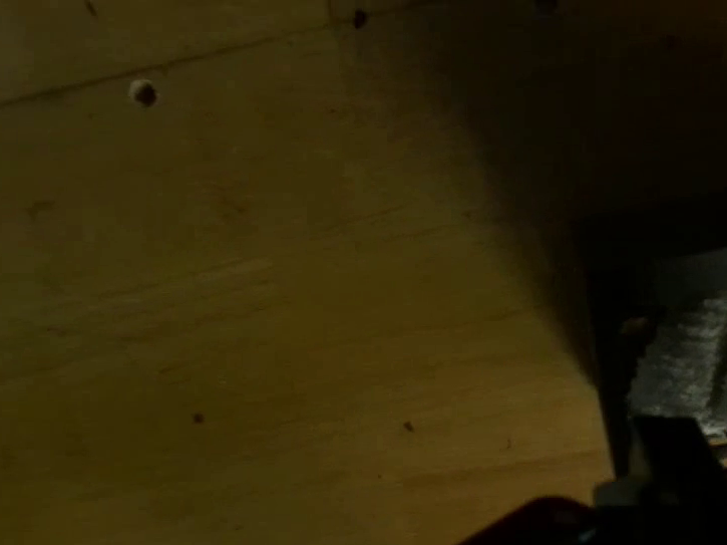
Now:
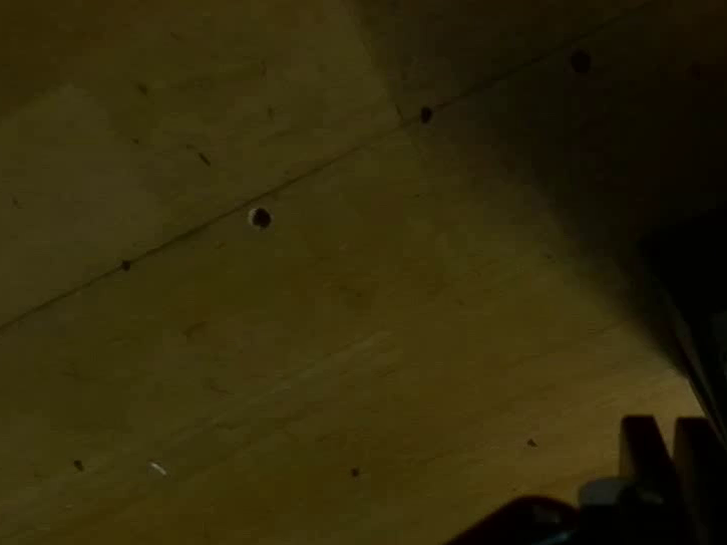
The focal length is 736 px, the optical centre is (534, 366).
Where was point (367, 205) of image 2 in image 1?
[272, 108]
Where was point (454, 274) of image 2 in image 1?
[357, 212]
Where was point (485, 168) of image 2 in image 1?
[415, 97]
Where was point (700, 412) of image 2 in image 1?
[601, 430]
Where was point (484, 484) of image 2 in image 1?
[345, 462]
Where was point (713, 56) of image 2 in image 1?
[691, 31]
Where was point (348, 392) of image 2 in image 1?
[207, 322]
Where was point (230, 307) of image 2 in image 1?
[87, 191]
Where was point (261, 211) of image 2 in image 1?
[147, 86]
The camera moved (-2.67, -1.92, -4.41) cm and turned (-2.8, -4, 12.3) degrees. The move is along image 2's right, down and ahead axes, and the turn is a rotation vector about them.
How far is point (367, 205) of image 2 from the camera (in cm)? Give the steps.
Match in image 1: (272, 108)
Lens distortion: small
Without the rotation = (272, 108) rotated by (2.8, 4, -12.3) degrees = (273, 130)
Disparity in x = 273 − 367 = -94 px
Pixels from centre = 273 − 534 = -261 px
Depth = (focal length × move right − pixels from centre × move ahead) / disparity = (736 × (-2.67) − (-261) × (-4.41)) / (-94) = (-1965.12 − 1151.01) / (-94) = -3116.13 / (-94) = 33.2 cm
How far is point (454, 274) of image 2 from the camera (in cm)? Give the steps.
Match in image 1: (357, 212)
Lens distortion: small
Without the rotation = (357, 212) rotated by (2.8, 4, -12.3) degrees = (376, 213)
Disparity in x = 376 − 454 = -78 px
Pixels from centre = 376 − 534 = -158 px
Depth = (focal length × move right − pixels from centre × move ahead) / disparity = (736 × (-2.67) − (-158) × (-4.41)) / (-78) = (-1965.12 − 696.78) / (-78) = -2661.9 / (-78) = 34.1 cm
